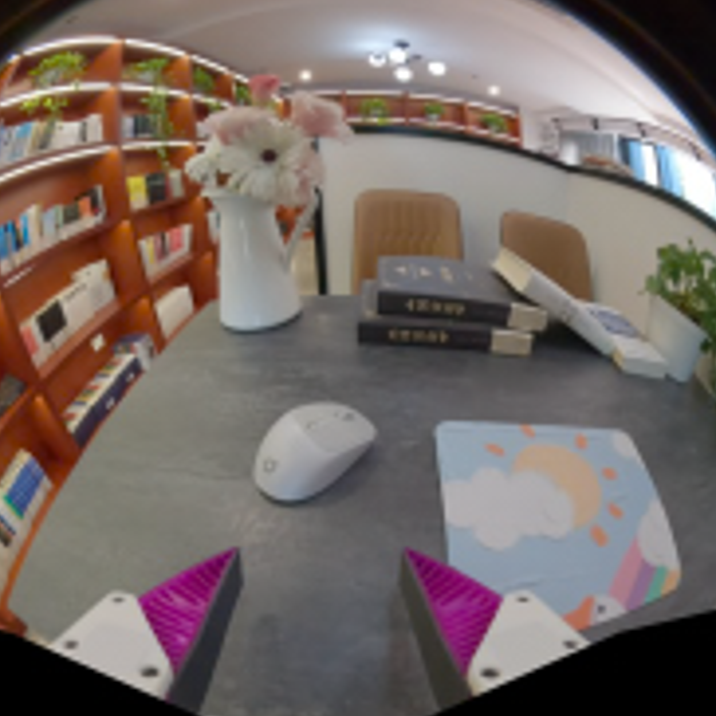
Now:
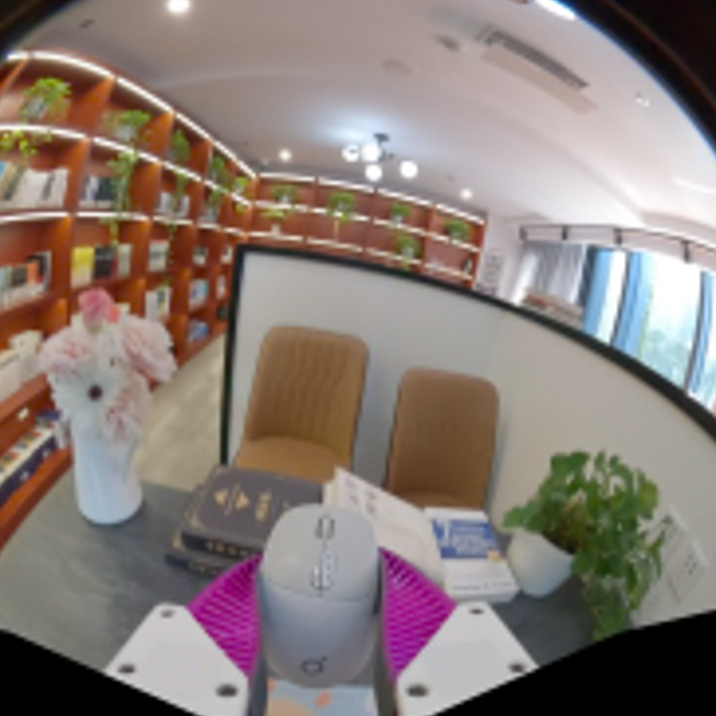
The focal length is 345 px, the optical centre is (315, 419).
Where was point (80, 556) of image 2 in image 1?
[242, 360]
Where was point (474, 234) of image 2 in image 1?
[510, 126]
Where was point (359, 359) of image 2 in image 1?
[452, 215]
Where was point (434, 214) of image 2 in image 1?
[467, 110]
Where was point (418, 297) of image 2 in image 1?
[491, 159]
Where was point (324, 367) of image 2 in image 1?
[421, 223]
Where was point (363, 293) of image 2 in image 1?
[440, 157]
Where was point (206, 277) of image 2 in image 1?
hidden
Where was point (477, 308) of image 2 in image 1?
[545, 170]
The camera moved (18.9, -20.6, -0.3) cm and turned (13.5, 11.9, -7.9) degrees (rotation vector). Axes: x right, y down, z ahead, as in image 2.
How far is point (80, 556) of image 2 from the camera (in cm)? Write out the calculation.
Same point in image 1: (242, 360)
Lens distortion: too large to triangulate
Estimated depth ≈ 40.4 cm
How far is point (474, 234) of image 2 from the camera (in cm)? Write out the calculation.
Same point in image 1: (510, 126)
Lens distortion: too large to triangulate
Estimated depth ≈ 375.7 cm
